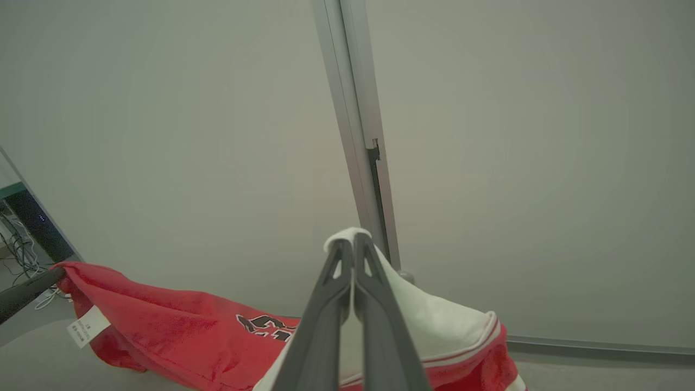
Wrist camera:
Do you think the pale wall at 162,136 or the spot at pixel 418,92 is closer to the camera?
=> Going with the spot at pixel 418,92.
